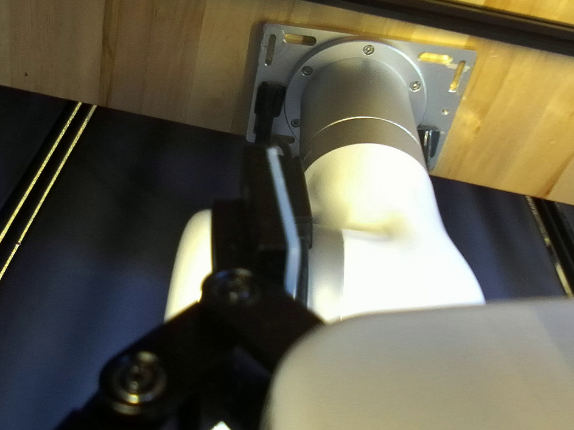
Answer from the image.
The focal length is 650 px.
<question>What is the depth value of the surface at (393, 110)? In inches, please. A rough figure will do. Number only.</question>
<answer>19</answer>
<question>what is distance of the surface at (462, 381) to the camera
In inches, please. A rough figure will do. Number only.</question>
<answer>3</answer>
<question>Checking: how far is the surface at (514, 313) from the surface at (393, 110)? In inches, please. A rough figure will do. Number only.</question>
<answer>16</answer>
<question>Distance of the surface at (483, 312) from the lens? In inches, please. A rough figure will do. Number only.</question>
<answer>3</answer>
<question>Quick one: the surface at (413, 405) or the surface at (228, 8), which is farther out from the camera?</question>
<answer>surface at (228, 8)</answer>
